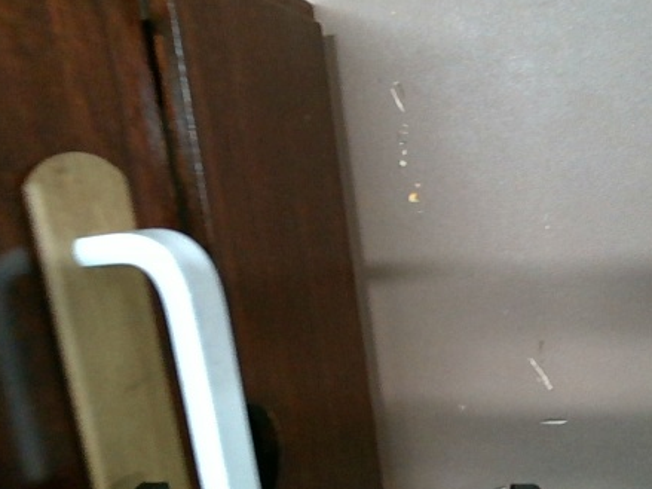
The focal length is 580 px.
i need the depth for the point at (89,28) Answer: About 6.1 in
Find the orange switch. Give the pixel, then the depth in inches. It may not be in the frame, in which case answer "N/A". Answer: N/A
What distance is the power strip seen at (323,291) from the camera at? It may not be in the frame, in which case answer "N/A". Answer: N/A
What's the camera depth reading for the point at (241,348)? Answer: About 7.4 in
